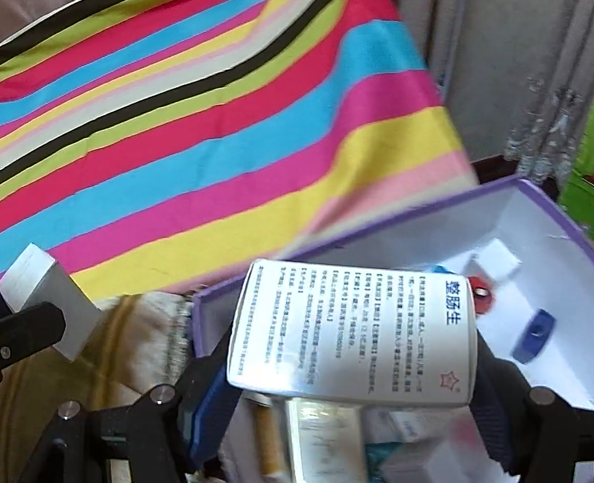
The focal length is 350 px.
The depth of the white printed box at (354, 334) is 8.9 cm.
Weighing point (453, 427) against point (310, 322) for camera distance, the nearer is point (310, 322).
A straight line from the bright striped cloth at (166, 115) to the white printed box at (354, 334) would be 38.0 cm long.
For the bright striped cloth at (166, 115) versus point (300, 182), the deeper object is the bright striped cloth at (166, 115).
